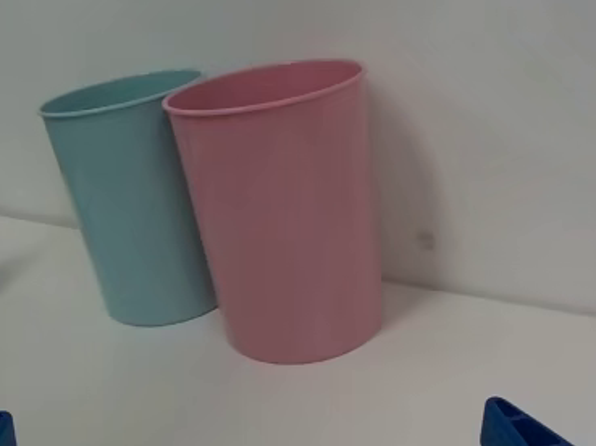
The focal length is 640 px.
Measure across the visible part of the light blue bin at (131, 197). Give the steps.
Physical size ≈ 27.1 cm
Edge pixels: (118, 80), (162, 325)
Size in the image = √((162 − 118)² + (325 − 80)²) = 249 px
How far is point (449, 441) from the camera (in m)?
0.419
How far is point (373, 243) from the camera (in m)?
0.530
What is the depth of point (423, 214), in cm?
58.3
